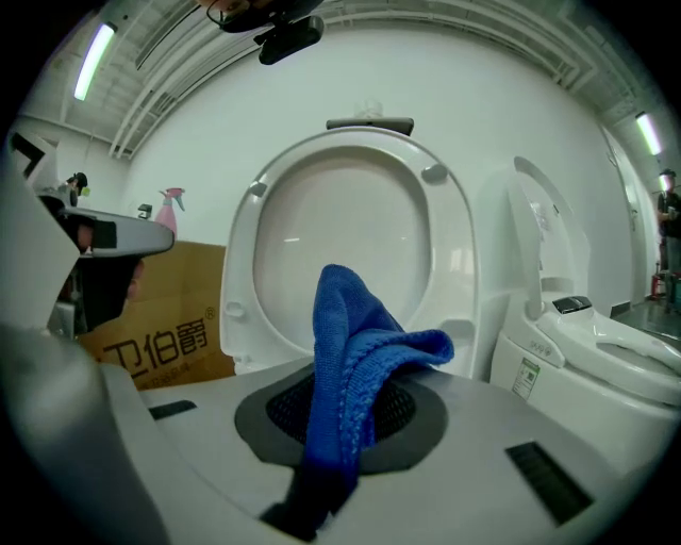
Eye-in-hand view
camera-nearest of the surface at [208, 180] and the surface at [345, 246] - the surface at [345, 246]
farther of the surface at [356, 170] and the surface at [451, 317] - the surface at [356, 170]
viewer distance to the surface at [365, 204] - 0.22m
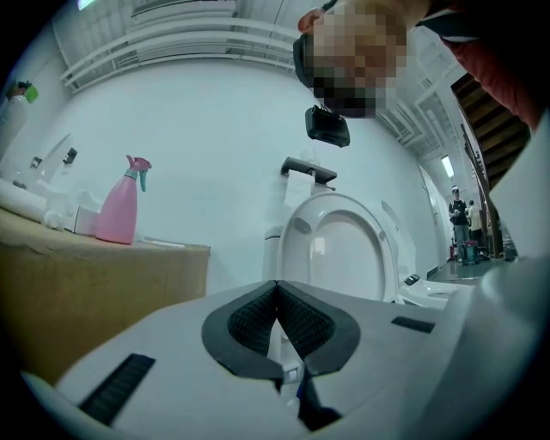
camera-nearest of the surface at [207, 195] and the surface at [326, 250] - the surface at [326, 250]
farther of the surface at [283, 136] and the surface at [287, 101] - the surface at [287, 101]
viewer distance to the surface at [364, 178] - 0.91m
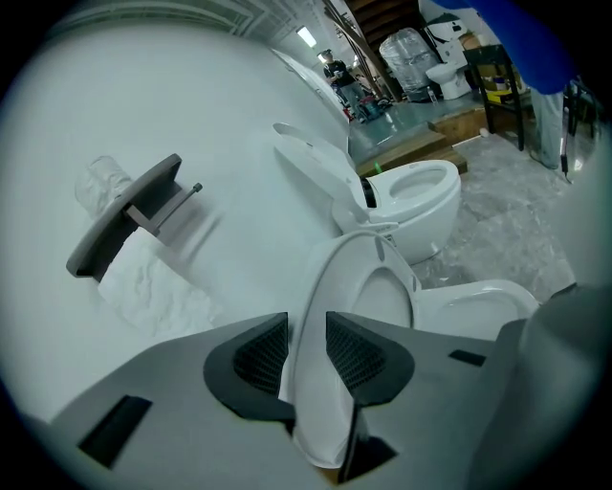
camera-nearest of the surface at [188, 213] and the surface at [283, 308] - the surface at [188, 213]
farther of the surface at [334, 110] and the surface at [437, 218] - the surface at [334, 110]
viewer distance to the surface at [360, 139] - 2.04m
